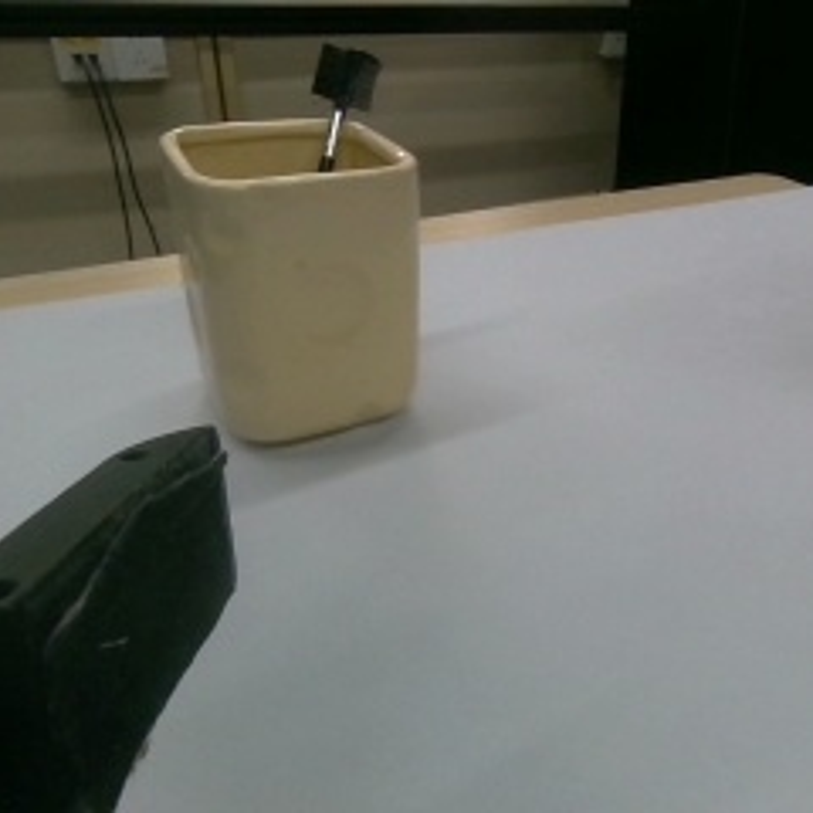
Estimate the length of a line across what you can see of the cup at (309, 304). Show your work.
True size ≈ 13.1 cm
Endpoints: (283, 120), (327, 432)
Size in pixels = √((327 − 283)² + (432 − 120)²) = 315 px
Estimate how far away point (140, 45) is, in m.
1.228
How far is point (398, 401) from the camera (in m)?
0.310
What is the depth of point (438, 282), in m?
0.440
